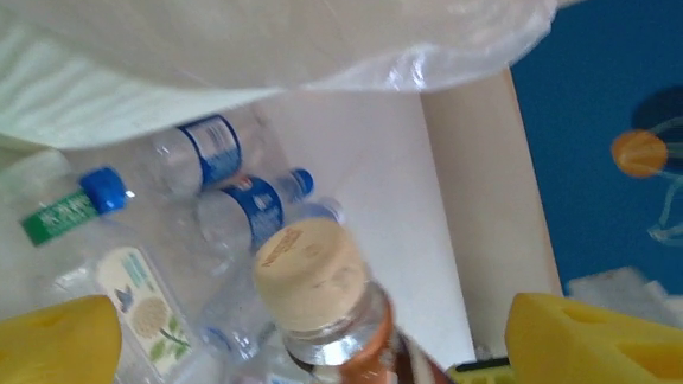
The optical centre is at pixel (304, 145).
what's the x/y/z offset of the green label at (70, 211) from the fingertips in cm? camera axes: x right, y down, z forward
(-13.9, 0.4, 17.9)
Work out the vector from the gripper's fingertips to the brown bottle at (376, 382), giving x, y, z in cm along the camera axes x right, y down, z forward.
(2.0, 3.7, 4.6)
